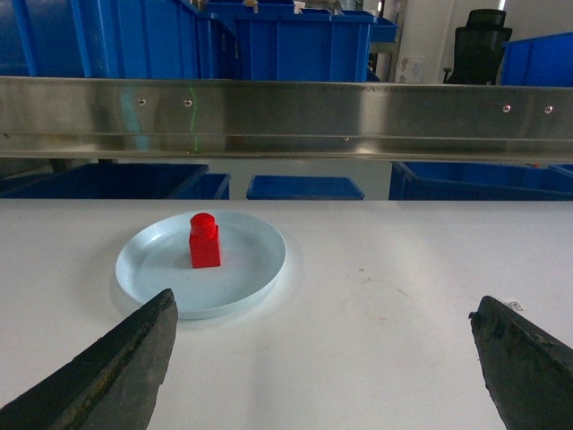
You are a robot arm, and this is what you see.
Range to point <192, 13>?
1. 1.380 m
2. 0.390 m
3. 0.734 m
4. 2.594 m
3. 0.734 m
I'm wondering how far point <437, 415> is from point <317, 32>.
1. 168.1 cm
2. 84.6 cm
2. 84.6 cm
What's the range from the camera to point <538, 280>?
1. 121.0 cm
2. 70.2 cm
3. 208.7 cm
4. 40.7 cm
4. 40.7 cm
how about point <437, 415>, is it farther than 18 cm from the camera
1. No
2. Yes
2. Yes
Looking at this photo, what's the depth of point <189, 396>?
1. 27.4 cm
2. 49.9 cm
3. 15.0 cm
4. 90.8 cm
1. 27.4 cm
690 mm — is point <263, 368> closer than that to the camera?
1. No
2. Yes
2. Yes
